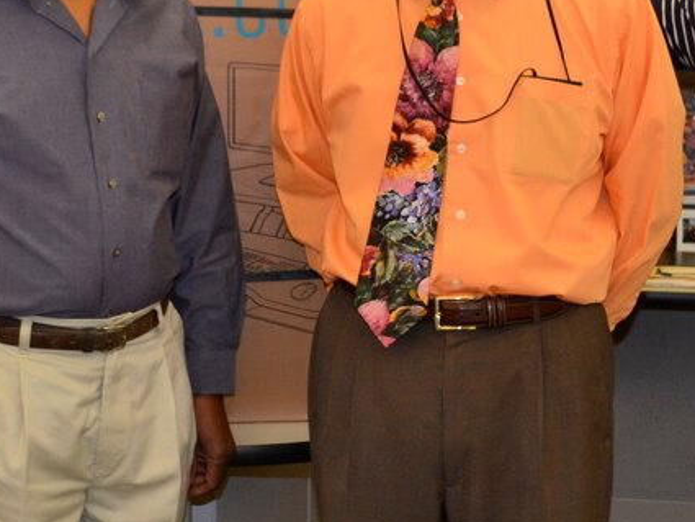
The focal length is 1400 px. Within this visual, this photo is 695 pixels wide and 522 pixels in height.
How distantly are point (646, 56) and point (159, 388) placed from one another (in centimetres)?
74

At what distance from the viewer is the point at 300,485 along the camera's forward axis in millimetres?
3147

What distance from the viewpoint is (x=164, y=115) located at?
5.75 ft

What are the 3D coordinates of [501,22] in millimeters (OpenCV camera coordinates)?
(186, -289, 1693)

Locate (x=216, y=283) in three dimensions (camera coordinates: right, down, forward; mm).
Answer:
(-179, 31, 1913)

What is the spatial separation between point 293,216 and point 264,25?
418 mm

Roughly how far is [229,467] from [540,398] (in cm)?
54

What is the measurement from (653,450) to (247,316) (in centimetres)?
178

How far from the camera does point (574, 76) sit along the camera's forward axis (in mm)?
1682

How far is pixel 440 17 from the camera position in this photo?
1.71 m

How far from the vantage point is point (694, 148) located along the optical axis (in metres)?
3.13

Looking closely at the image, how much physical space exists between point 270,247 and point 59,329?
59 cm

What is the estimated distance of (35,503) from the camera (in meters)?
1.71

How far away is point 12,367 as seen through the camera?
1.68 metres

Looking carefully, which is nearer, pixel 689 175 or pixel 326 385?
pixel 326 385

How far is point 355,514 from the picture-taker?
1.72 metres

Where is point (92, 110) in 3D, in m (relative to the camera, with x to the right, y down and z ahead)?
(-0.31, -0.18, 1.69)

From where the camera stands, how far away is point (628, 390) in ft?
12.0

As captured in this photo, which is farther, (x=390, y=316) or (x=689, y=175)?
(x=689, y=175)

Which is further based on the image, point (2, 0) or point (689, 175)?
point (689, 175)

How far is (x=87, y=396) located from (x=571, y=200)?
634 millimetres
